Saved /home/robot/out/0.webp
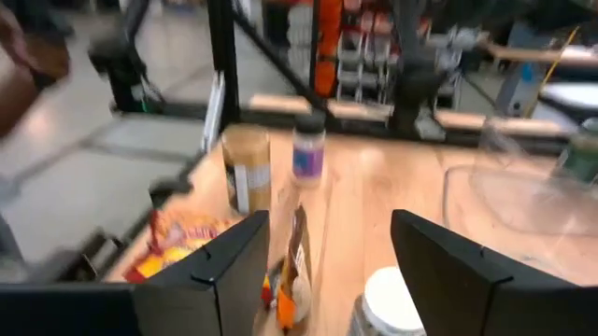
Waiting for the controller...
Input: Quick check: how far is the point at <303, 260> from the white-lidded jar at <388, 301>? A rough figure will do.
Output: 7cm.
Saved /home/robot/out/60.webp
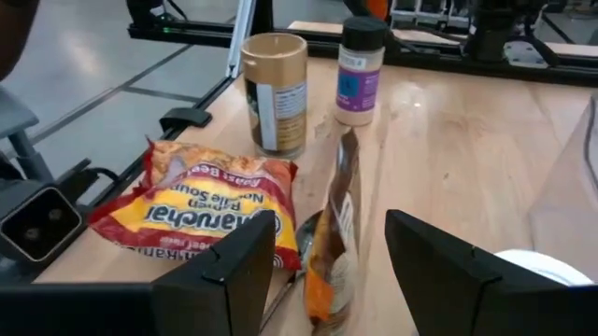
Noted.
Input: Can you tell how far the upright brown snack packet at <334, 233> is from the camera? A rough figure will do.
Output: 12cm.
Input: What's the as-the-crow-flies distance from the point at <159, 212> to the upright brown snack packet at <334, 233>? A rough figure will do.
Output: 13cm.
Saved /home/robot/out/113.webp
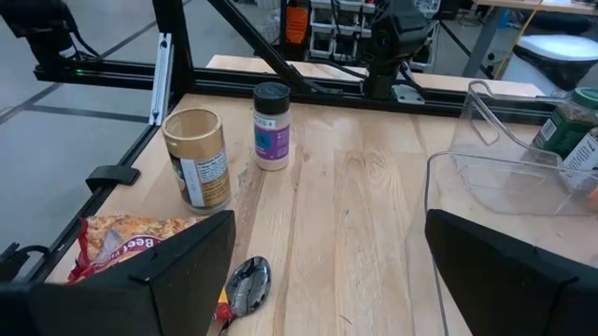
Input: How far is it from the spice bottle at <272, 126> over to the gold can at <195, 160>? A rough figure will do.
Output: 11cm.
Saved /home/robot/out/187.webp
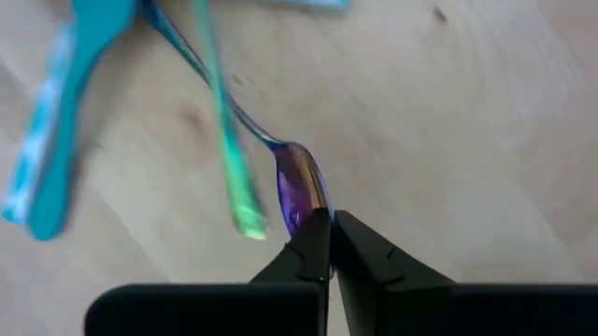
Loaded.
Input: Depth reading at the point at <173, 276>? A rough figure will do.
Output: 17cm.
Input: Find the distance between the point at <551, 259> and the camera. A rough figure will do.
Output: 14cm.
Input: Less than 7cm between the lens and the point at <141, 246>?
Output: No.
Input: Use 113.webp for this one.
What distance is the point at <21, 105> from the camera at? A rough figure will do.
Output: 195cm.
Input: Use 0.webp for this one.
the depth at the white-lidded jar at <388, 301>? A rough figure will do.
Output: 20cm.
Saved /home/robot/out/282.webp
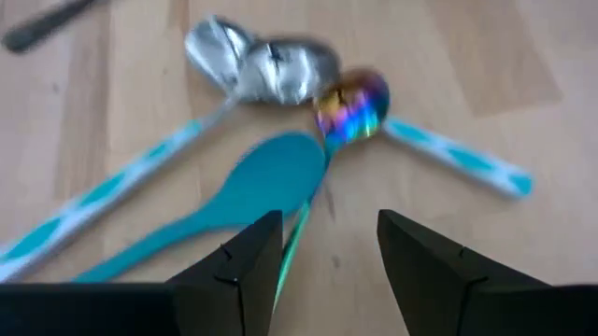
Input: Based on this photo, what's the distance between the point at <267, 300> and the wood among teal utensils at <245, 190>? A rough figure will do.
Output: 7cm.
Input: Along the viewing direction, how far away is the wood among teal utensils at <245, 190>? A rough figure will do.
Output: 14cm.
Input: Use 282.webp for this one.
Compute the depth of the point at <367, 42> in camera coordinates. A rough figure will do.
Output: 17cm.
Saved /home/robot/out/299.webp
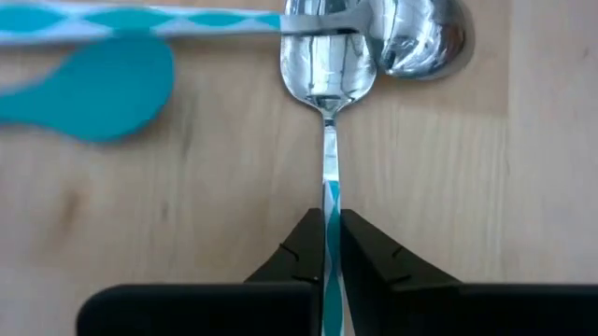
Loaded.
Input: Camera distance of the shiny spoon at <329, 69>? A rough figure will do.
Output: 11cm.
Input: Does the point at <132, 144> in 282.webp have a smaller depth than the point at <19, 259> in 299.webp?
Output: No.
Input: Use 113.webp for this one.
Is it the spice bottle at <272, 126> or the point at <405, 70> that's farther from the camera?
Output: The point at <405, 70>.
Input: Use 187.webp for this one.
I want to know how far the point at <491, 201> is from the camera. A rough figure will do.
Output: 14cm.
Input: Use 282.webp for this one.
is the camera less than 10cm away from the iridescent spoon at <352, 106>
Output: No.
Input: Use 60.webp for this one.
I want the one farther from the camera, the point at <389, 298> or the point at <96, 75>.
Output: The point at <96, 75>.
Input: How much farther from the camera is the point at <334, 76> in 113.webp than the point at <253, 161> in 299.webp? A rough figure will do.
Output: 52cm.
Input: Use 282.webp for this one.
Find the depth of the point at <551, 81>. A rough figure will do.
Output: 15cm.
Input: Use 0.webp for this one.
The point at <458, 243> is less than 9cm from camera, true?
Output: Yes.
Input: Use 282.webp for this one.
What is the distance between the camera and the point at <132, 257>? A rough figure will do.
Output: 14cm.
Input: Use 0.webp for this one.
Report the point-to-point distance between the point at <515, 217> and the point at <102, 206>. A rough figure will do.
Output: 184cm.
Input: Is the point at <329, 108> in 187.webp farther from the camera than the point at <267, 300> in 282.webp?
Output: Yes.
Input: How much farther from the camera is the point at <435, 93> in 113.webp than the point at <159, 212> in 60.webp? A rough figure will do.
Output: 38cm.
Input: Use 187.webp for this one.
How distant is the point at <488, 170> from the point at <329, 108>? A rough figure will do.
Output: 8cm.
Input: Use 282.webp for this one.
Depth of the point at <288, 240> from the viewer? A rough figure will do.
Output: 13cm.
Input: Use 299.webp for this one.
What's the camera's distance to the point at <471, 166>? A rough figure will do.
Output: 12cm.
